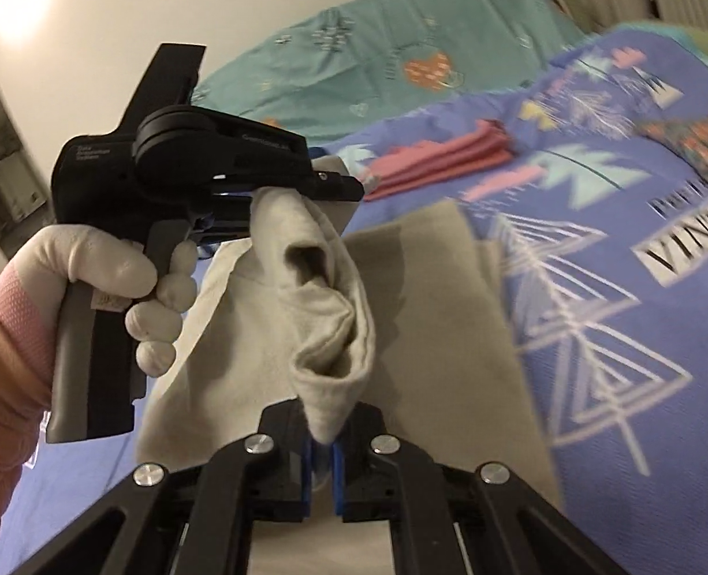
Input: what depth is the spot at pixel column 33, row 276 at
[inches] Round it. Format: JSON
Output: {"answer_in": 4}
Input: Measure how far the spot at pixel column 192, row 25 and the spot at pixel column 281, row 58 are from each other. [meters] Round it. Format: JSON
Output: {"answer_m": 0.47}
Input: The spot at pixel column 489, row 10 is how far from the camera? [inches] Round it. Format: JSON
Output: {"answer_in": 32}
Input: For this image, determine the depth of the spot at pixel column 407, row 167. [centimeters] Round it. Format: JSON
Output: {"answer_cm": 40}
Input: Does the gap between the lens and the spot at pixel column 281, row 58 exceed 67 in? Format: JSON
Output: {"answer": false}
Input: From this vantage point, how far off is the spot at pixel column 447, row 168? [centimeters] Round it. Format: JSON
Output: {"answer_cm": 39}
